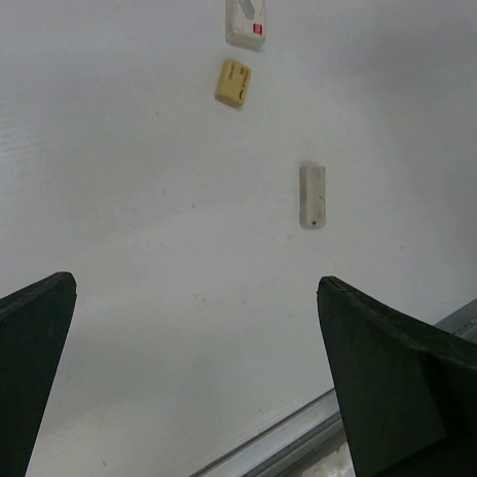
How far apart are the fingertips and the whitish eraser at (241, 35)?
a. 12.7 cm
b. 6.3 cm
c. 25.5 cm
c.
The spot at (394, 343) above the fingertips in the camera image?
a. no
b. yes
a.
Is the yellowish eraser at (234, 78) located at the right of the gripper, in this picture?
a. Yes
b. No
a.
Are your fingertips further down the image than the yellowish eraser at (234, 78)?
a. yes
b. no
a.
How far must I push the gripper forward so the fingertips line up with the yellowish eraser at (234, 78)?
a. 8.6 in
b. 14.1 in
a.
